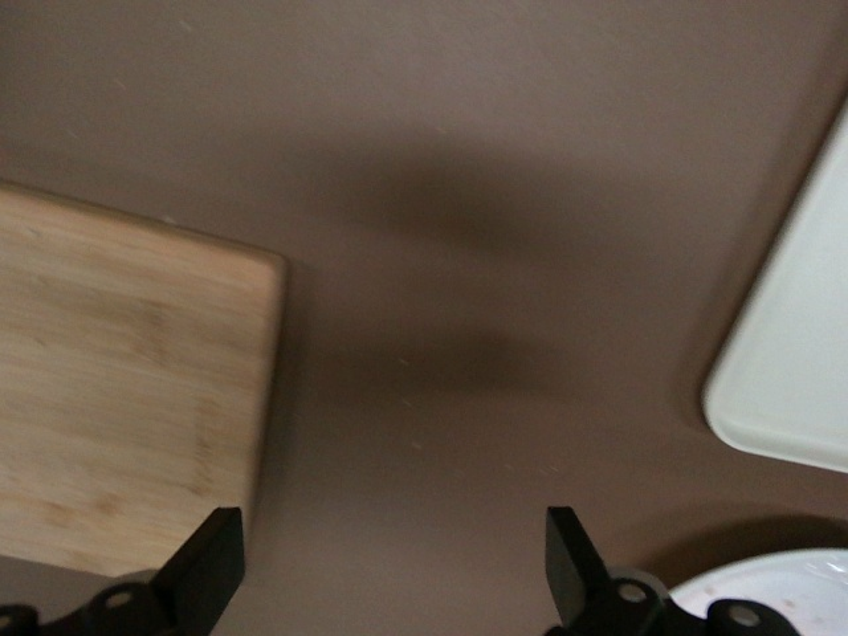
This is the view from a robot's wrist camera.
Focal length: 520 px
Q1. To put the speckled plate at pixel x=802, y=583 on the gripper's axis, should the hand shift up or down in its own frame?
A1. Down

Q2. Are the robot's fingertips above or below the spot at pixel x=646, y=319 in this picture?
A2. Below

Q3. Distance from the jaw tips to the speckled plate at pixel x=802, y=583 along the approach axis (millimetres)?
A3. About 149 millimetres

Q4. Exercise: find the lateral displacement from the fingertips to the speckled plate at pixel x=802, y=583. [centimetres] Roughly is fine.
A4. 25 centimetres right

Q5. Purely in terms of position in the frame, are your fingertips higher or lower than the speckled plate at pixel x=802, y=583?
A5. Higher

